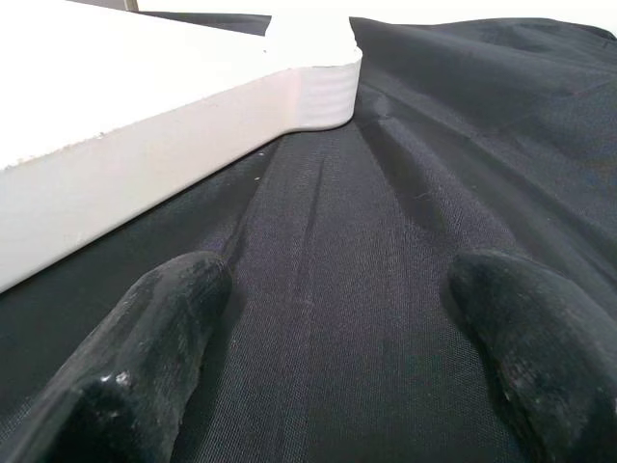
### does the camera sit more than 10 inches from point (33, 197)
no

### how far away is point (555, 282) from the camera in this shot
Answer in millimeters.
About 72 millimeters from the camera.

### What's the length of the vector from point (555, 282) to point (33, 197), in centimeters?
roughly 12.2 centimeters

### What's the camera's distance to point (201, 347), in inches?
It's about 3.2 inches away.

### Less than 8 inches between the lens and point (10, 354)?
yes

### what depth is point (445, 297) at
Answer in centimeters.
Depth: 11.1 centimeters.

